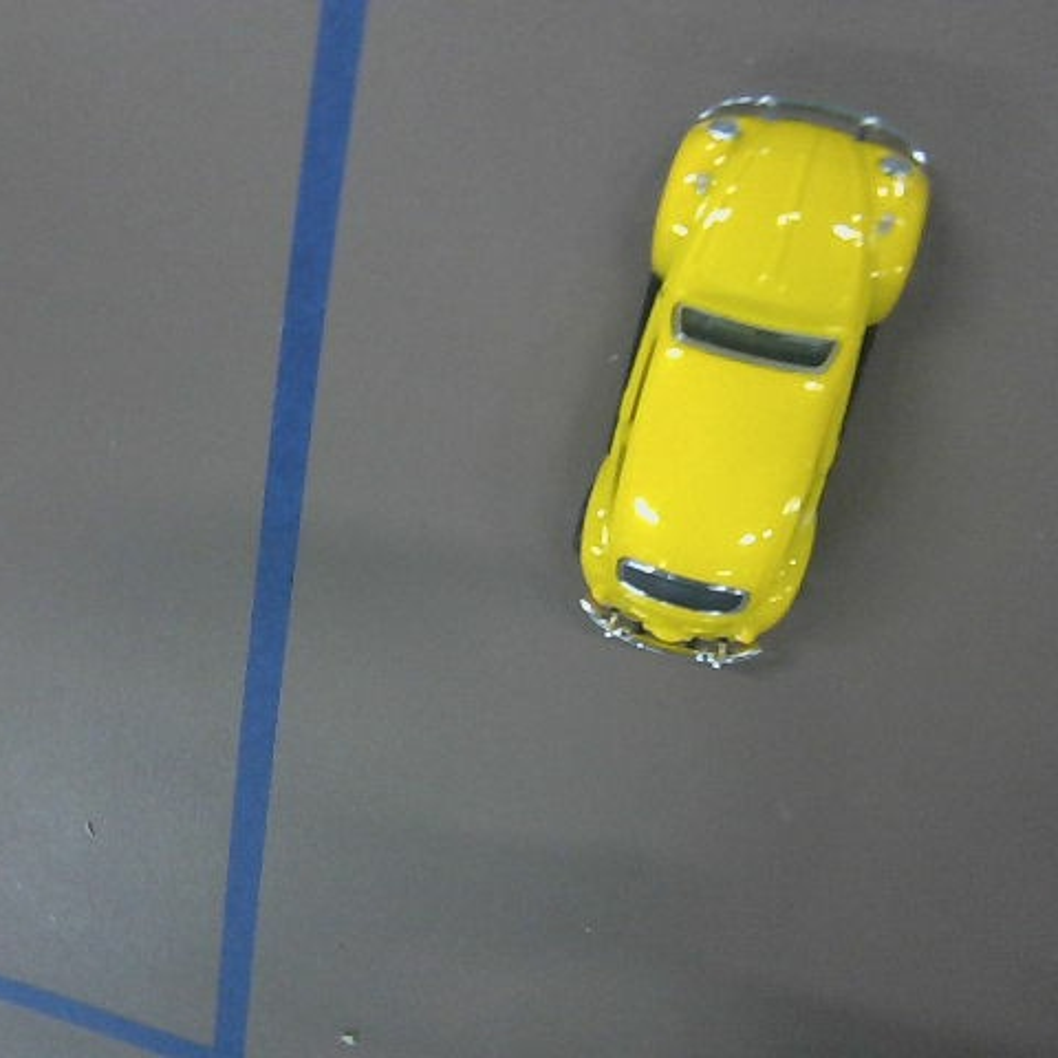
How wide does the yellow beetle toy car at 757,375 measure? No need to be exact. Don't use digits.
Four centimetres.
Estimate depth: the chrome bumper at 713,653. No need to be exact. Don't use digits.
Twenty-two centimetres.
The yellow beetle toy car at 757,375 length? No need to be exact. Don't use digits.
Eleven centimetres.
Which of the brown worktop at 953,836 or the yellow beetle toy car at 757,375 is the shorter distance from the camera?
The yellow beetle toy car.
